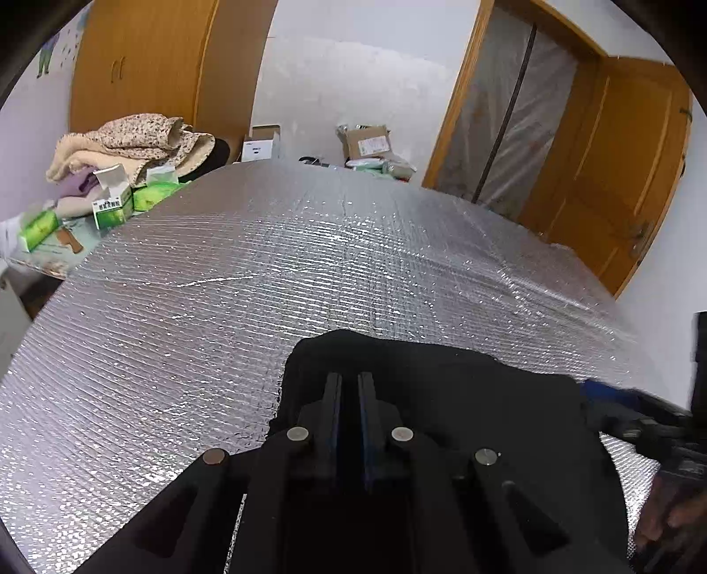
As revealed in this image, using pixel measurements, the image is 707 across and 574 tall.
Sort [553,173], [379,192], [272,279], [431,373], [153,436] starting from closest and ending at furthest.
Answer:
[153,436], [431,373], [272,279], [379,192], [553,173]

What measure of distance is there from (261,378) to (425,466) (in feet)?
0.360

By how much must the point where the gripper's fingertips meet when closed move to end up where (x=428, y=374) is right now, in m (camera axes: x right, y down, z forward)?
(0.045, 0.003, 0.021)

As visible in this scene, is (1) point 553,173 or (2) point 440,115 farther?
(1) point 553,173

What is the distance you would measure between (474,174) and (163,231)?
1751 mm

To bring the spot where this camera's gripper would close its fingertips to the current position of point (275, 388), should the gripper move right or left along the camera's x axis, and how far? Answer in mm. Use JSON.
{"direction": "left", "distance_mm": 42}

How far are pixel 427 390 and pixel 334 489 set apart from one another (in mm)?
95

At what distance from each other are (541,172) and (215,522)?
2.078 meters

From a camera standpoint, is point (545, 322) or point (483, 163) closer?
point (545, 322)

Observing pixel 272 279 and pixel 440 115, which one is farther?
pixel 440 115

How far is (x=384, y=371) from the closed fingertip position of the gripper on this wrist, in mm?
27

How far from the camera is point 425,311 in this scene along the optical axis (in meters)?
0.220

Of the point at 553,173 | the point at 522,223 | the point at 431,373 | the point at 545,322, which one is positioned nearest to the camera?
the point at 431,373

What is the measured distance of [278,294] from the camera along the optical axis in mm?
197

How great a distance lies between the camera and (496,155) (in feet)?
4.389

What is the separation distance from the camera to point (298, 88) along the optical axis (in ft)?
3.206

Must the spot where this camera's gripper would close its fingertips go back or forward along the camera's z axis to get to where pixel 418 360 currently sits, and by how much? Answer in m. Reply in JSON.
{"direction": "forward", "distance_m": 0.028}

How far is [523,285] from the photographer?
30.9 centimetres

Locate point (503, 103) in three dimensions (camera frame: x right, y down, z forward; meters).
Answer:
(0.925, -1.250, 1.092)

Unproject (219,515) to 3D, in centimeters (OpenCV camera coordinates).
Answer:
(-3.3, 5.2, 4.8)

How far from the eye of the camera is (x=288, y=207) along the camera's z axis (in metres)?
0.308

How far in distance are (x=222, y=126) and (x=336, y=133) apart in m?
0.558

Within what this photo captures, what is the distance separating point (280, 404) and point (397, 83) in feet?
4.615

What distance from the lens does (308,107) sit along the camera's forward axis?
1051 millimetres

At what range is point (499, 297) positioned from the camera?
0.267 meters

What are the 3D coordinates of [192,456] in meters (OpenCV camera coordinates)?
(-0.078, 0.072, 0.103)

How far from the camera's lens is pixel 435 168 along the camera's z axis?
4.031ft
